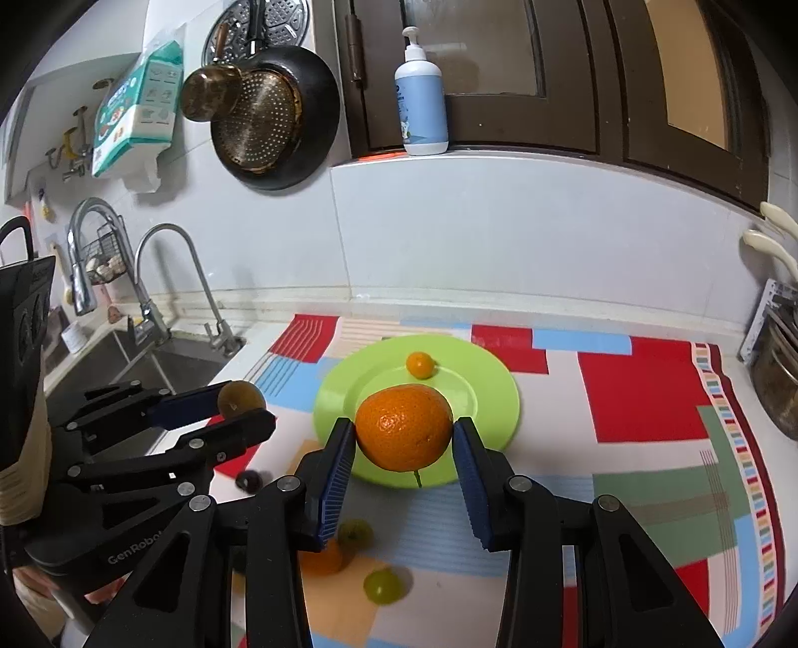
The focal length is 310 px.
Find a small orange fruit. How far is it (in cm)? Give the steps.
Position in the image: (403, 423)
Opposite edges: (399, 385), (410, 471)
Size in pixels = √((410 - 399)² + (471 - 385)²) = 87 px
Physical size ≈ 3.2 cm
Distance from the camera = focal length × physical size / size in pixels = 310 × 3.2 / 87 = 11.4 cm
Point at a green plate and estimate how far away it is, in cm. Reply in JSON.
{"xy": [478, 386], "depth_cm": 33.1}
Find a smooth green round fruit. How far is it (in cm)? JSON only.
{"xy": [383, 588], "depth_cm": 16.0}
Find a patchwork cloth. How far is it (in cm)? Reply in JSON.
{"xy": [638, 419], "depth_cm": 26.5}
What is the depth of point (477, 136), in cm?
34.3
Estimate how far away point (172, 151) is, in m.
0.367
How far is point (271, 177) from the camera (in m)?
0.351
